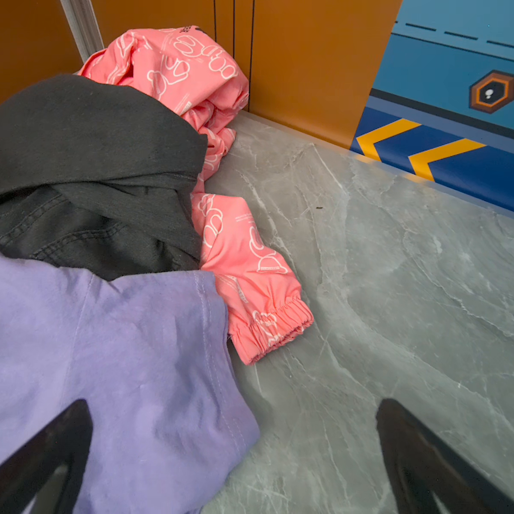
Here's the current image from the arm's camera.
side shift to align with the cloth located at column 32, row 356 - 0.145 meters to the left
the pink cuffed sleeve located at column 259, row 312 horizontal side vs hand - Right
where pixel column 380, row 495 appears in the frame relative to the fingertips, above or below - Below
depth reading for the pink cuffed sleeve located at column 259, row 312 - 0.285 meters
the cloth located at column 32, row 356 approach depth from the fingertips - 0.095 meters
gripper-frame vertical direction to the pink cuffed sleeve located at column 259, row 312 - Down
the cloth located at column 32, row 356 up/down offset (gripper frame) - 0.073 meters down
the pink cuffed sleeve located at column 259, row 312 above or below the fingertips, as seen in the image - Above
